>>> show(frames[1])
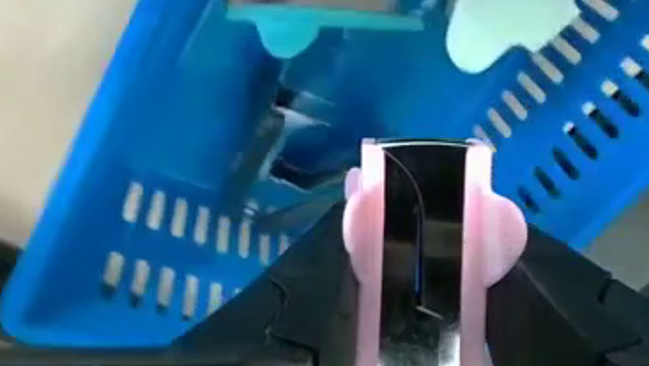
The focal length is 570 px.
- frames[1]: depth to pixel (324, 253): 0.082 m
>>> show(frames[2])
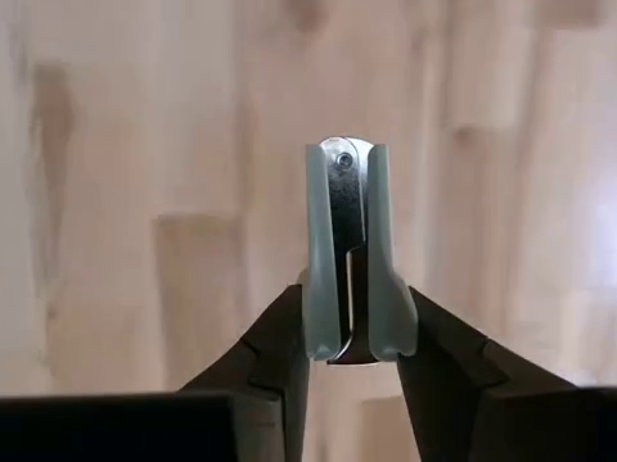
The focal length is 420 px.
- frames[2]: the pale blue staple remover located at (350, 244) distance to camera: 0.098 m
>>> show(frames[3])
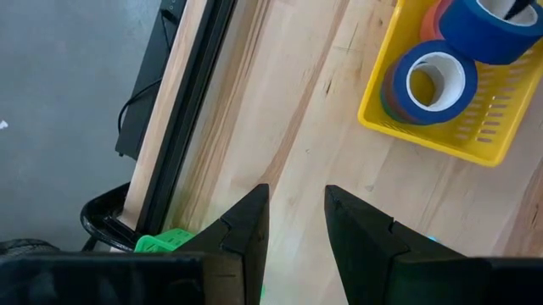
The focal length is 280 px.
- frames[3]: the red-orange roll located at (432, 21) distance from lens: 0.217 m
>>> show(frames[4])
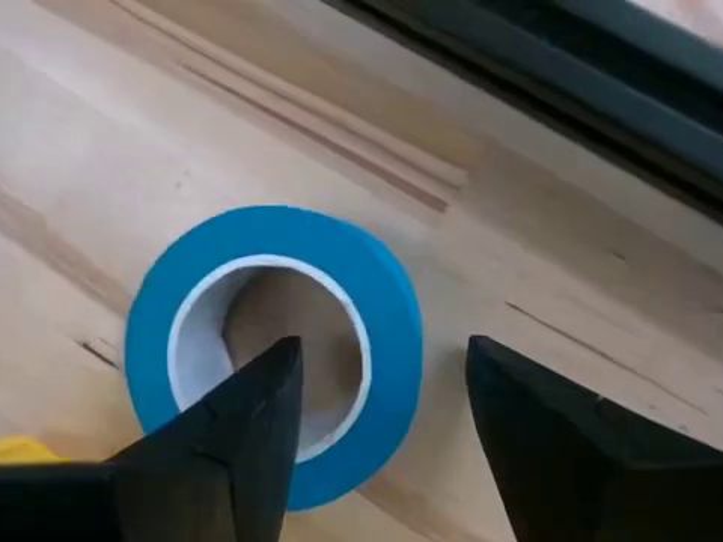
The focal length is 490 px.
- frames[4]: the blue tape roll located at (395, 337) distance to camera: 0.097 m
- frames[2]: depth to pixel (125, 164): 0.181 m
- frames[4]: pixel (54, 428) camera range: 0.128 m
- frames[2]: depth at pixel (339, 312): 0.095 m
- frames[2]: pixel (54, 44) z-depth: 0.168 m
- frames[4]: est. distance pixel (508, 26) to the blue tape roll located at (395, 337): 0.063 m
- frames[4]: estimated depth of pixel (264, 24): 0.116 m
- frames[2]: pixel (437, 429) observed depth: 0.073 m
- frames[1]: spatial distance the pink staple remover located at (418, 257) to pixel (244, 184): 0.094 m
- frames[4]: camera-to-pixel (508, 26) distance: 0.093 m
